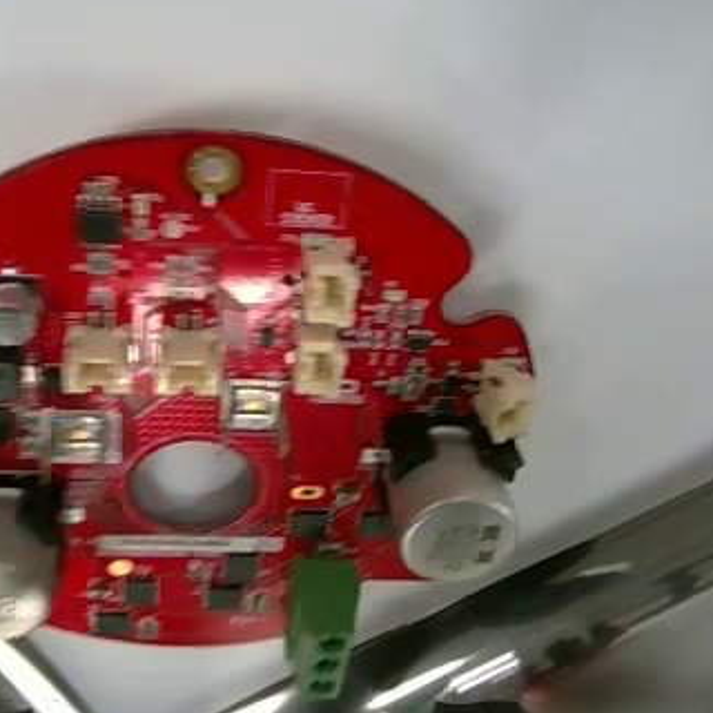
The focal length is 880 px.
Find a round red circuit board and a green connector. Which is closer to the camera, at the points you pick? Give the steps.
Round red circuit board: pixel (292, 313), depth ≈ 11.0 cm
Green connector: pixel (321, 604), depth ≈ 13.1 cm
Compare the depths: 11.0 < 13.1
Closer: round red circuit board
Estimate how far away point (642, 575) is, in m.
0.141
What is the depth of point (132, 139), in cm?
9.8
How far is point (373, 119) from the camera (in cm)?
11.4
